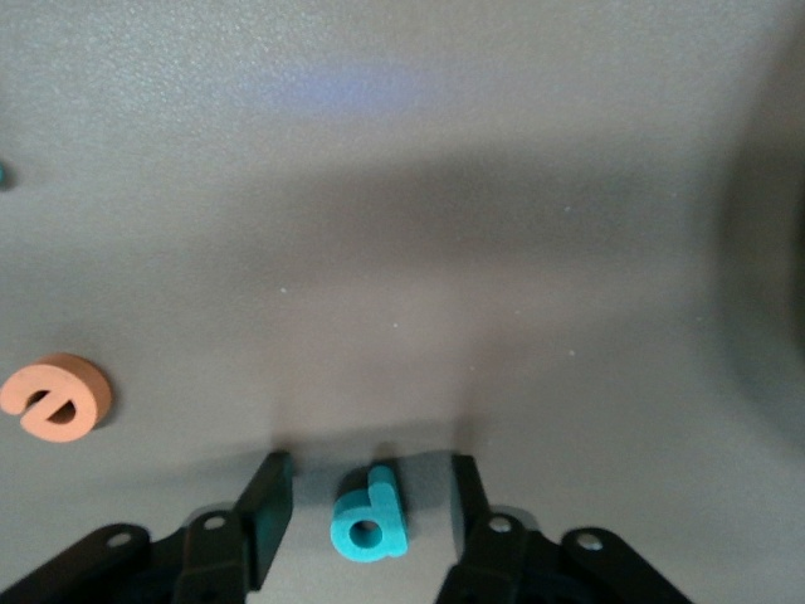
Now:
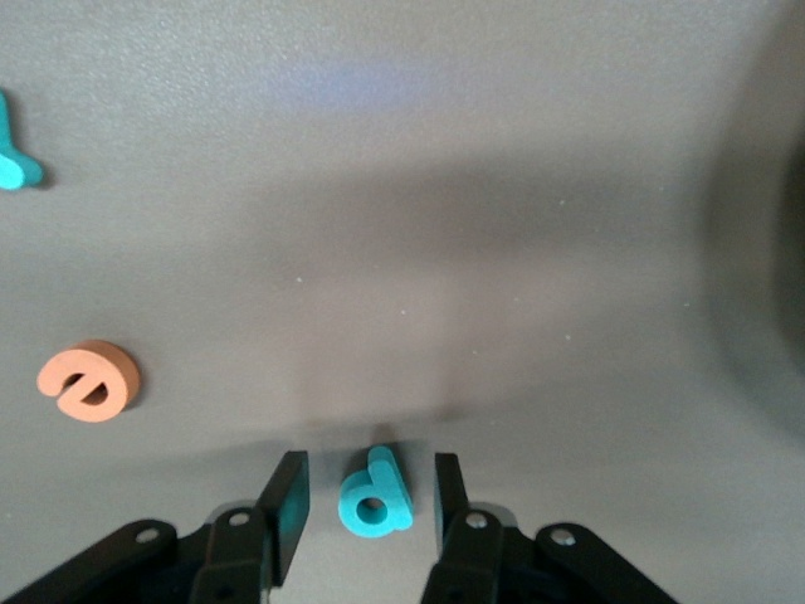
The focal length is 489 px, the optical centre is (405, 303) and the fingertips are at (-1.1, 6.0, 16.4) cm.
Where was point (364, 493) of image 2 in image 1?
[357, 515]
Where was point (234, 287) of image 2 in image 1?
[213, 298]
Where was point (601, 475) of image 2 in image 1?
[606, 497]
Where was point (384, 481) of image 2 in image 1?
[375, 505]
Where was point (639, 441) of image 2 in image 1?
[647, 461]
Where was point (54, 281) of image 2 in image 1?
[17, 290]
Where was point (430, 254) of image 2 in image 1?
[425, 264]
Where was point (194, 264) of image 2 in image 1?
[169, 273]
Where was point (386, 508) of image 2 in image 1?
[381, 532]
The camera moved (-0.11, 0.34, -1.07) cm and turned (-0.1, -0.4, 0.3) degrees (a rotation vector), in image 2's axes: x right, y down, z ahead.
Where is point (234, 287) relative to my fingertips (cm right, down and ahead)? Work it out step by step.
Match in image 1: (213, 298)
Lens distortion: small
Without the rotation = (213, 298) rotated by (0.1, 0.4, -0.3) degrees = (217, 298)
Disparity in x = 217 - 234 = -17 px
Pixels from centre = 217 - 405 = -188 px
Depth = (focal length * move right - pixels from centre * move ahead) / disparity = (489 * (-0.11) - (-188) * (-1.07)) / (-17) = (-53.79 - 201.16) / (-17) = -254.95 / (-17) = 15.0 cm
Right of the camera = (x - centre x) * depth / focal length = (234 - 405) * 15.0 / 489 = -5.2 cm
Down from the camera = (y - centre y) * depth / focal length = (287 - 303) * 15.0 / 489 = -0.5 cm
Offset = (right, down, depth) - fingertips = (-5.2, -0.5, 15.0) - (-1.1, 6.0, 16.4) = (-4.1, -6.5, -1.4) cm
Would closing now pinch that exact spot? no
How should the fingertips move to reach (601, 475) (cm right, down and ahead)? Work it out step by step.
Match in image 1: (606, 497)
Lens distortion: small
Without the rotation = (606, 497) rotated by (0.1, 0.4, -0.3) degrees = (611, 496)
Disparity in y = 496 - 475 = 21 px
Pixels from centre = 496 - 303 = 193 px
Depth = (focal length * move down - pixels from centre * move ahead) / disparity = (489 * 0.34 - 193 * (-1.07)) / 21 = (166.26 - (-206.51)) / 21 = 372.77 / 21 = 17.8 cm
Right of the camera = (x - centre x) * depth / focal length = (601 - 405) * 17.8 / 489 = 7.1 cm
Down from the camera = (y - centre y) * depth / focal length = (475 - 303) * 17.8 / 489 = 6.3 cm
Offset = (right, down, depth) - fingertips = (7.1, 6.3, 17.8) - (-1.1, 6.0, 16.4) = (8.2, 0.3, 1.4) cm
Would closing now pinch that exact spot? no
